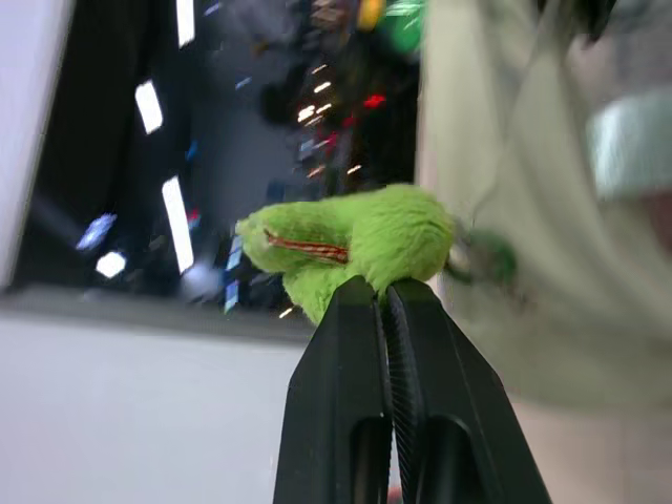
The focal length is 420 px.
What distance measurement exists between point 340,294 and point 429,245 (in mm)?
25

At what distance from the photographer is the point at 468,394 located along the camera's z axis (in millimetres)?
62

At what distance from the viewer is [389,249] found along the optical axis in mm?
96

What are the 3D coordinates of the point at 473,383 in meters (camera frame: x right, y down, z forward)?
(0.021, 0.020, 0.064)

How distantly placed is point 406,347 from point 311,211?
5.7 centimetres

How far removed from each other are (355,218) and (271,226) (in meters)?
0.03

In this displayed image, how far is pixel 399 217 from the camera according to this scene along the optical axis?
0.10 meters

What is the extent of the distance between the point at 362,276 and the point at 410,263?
1.1cm

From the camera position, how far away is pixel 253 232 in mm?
120

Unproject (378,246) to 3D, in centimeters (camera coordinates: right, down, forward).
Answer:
(1.0, -0.2, 9.7)

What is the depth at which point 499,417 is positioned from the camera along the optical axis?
0.200 ft

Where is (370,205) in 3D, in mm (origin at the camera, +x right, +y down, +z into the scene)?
(8, -12, 104)

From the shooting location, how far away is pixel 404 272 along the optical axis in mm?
97

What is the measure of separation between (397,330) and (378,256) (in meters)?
0.02

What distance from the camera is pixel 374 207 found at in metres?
0.10

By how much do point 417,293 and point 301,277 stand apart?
4.5 centimetres

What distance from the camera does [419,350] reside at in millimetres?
68

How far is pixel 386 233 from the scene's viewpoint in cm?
9.7
